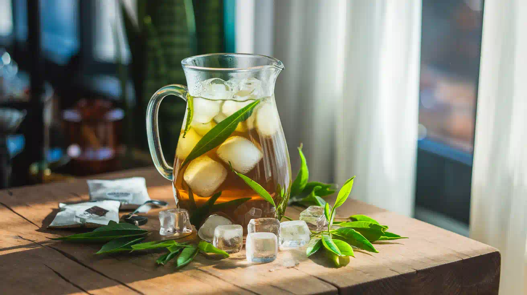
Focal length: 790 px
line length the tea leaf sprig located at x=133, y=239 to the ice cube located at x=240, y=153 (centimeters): 15.7
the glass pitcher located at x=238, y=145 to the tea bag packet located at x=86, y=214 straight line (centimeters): 22.0
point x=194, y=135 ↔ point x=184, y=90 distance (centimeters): 7.0
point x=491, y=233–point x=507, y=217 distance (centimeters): 4.0
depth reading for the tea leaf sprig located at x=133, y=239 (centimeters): 90.5
